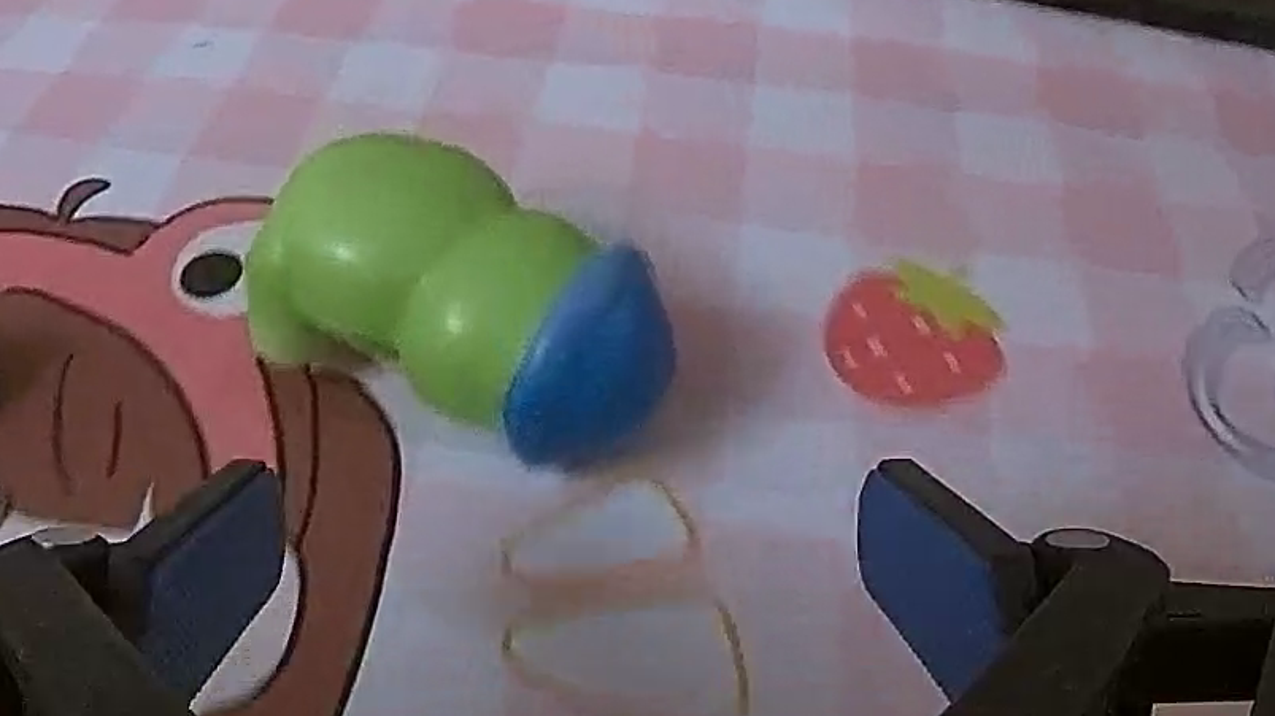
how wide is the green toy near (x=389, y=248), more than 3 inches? No
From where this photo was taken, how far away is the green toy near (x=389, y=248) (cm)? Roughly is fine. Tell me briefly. The green toy near (x=389, y=248) sits 20 centimeters from the camera.
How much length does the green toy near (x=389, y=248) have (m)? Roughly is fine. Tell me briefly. Lengthwise, the green toy near (x=389, y=248) comes in at around 0.08 meters.
